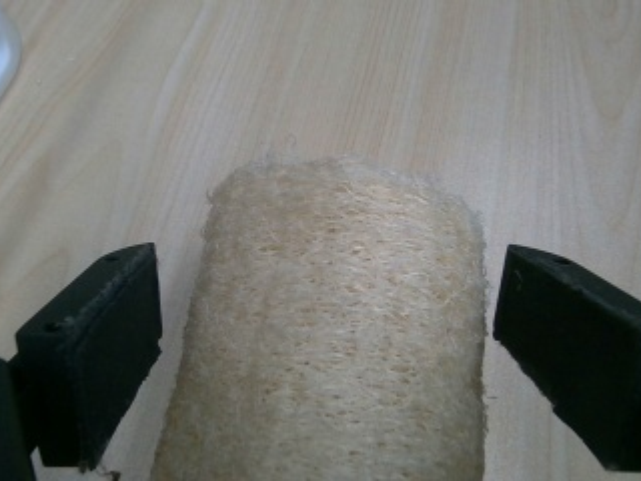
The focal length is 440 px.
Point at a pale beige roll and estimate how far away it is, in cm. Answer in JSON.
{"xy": [329, 385], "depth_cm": 6.7}
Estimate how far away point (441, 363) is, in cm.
7.3
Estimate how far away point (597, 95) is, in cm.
16.0
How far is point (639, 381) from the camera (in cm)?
6.3
